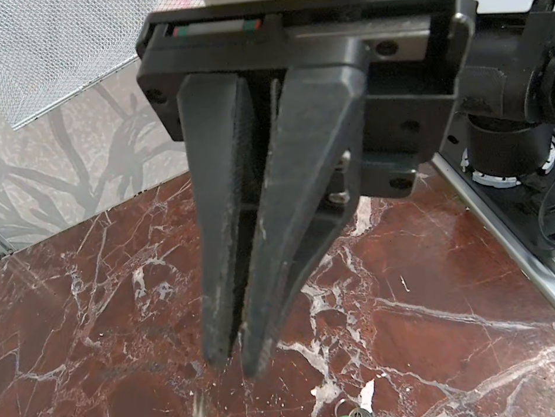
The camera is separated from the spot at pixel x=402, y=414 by 318 mm.
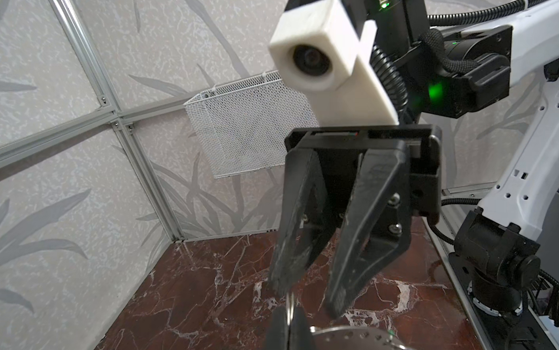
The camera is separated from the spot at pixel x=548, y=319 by 374 mm.
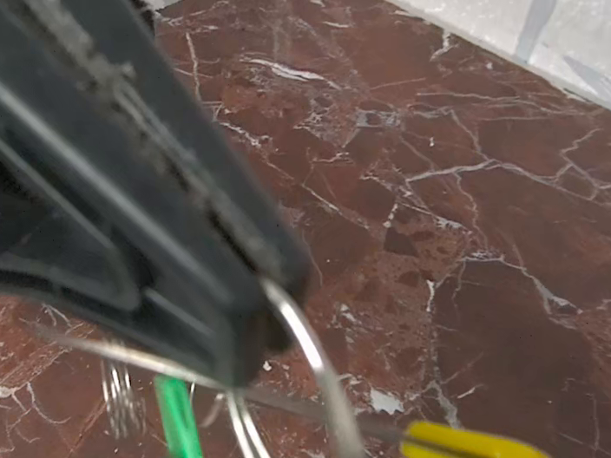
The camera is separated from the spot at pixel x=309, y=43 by 686 mm.
